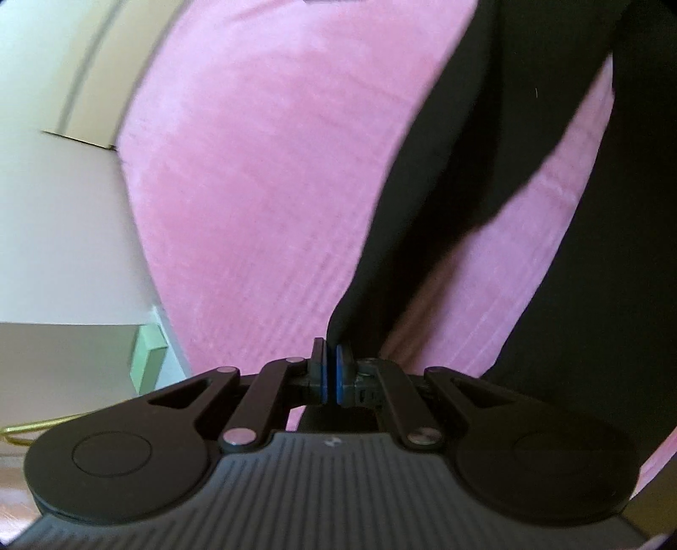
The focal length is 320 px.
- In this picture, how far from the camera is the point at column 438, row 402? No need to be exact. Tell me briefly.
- It's roughly 3 inches from the lens.
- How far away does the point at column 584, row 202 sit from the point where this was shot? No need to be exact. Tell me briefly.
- That's 7 inches.
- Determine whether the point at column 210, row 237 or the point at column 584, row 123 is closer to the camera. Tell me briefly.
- The point at column 584, row 123 is closer to the camera.
